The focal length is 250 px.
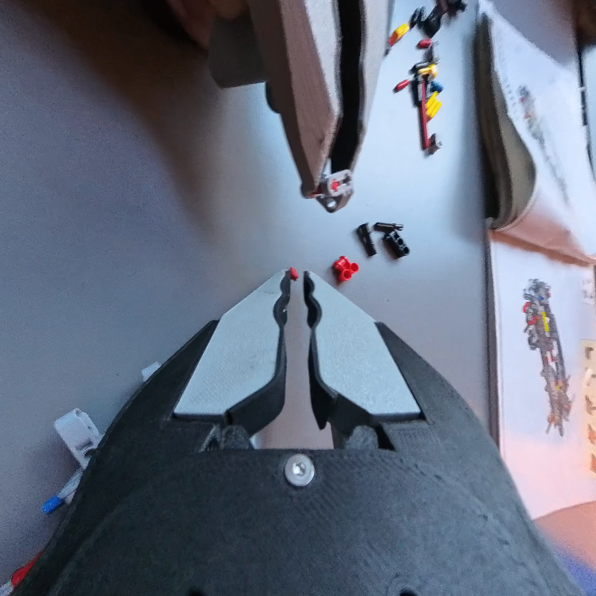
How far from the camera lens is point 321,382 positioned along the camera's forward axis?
72 millimetres

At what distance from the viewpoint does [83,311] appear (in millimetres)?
119

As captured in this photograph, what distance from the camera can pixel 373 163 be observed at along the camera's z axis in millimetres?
198

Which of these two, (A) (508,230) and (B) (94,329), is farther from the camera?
(A) (508,230)

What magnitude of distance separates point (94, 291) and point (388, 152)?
8.81 inches

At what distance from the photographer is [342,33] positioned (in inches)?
3.80

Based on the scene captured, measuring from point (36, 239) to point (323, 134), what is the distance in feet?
0.446

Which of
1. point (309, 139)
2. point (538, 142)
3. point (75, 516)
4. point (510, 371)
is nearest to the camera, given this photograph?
point (75, 516)

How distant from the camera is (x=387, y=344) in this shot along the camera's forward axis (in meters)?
0.086

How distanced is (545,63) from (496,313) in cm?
34.9

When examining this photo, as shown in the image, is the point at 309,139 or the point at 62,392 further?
the point at 62,392

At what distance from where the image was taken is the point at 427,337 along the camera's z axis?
20.1cm

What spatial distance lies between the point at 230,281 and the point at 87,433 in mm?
93

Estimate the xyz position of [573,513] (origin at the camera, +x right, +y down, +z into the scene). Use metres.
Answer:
(0.278, 0.217, 0.252)

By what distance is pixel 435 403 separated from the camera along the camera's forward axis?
67 millimetres

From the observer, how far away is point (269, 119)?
167mm

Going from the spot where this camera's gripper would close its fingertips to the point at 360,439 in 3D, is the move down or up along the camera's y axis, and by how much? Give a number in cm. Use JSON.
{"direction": "down", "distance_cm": 4.7}

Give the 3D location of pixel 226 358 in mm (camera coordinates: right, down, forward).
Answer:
(-23, 19, 79)

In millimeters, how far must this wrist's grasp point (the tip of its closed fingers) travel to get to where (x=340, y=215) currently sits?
62

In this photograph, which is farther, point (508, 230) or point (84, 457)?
point (508, 230)

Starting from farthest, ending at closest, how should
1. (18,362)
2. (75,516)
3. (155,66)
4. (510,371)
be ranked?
(510,371) > (155,66) > (18,362) > (75,516)

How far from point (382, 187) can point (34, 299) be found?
22.4 centimetres

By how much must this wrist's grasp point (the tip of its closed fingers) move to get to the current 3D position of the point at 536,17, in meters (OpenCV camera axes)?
(0.311, -0.351, 0.173)

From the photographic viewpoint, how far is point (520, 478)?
0.221 m

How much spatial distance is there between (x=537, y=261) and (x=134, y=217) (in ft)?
1.193

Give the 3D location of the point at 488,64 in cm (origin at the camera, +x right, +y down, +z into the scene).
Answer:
(19.6, -24.0, 25.7)

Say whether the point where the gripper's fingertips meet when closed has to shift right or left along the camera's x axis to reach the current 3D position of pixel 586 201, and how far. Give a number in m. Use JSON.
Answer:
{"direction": "right", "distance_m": 0.339}
